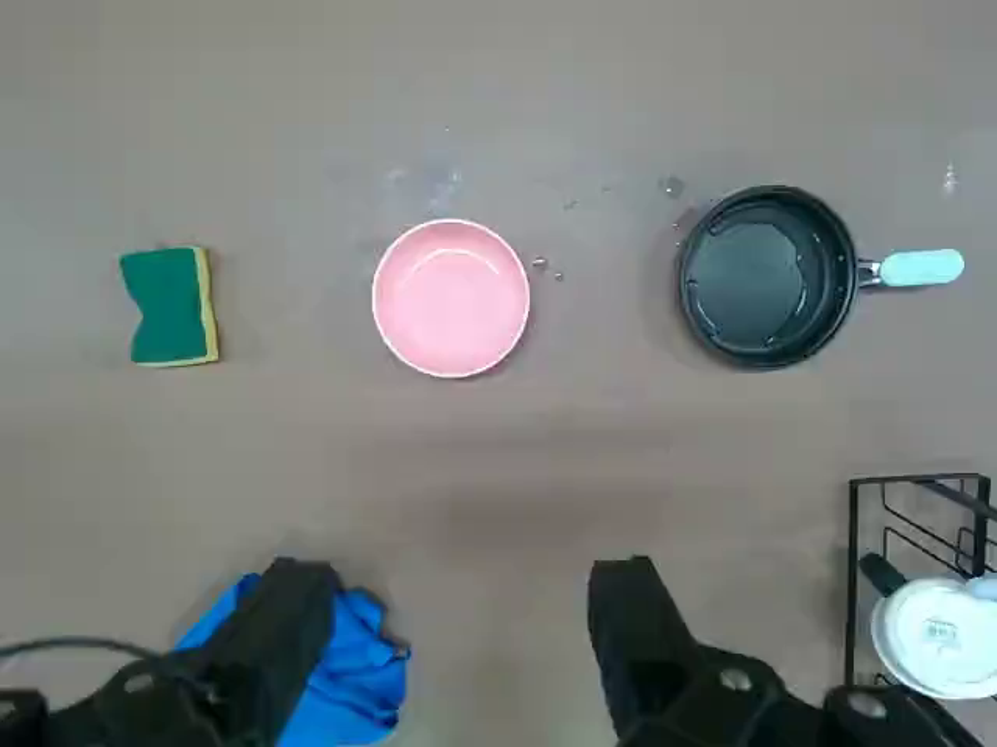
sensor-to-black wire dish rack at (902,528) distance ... 59.7 centimeters
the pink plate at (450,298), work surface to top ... 4.4 centimeters
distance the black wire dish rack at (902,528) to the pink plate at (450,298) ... 50.2 centimeters
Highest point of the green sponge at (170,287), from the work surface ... 3.3 centimeters
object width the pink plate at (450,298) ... 13.6 centimeters
